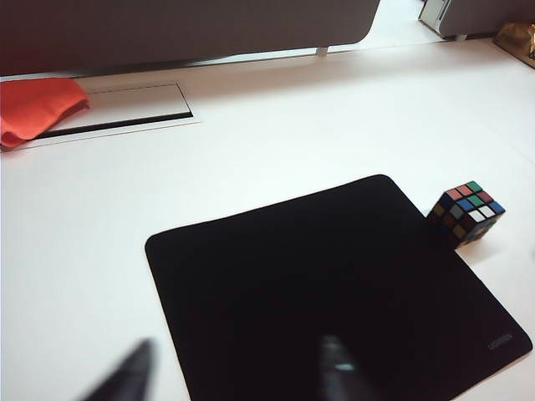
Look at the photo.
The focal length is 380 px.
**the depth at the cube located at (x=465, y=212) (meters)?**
0.471 meters

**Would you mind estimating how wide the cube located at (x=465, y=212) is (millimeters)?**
75 millimeters

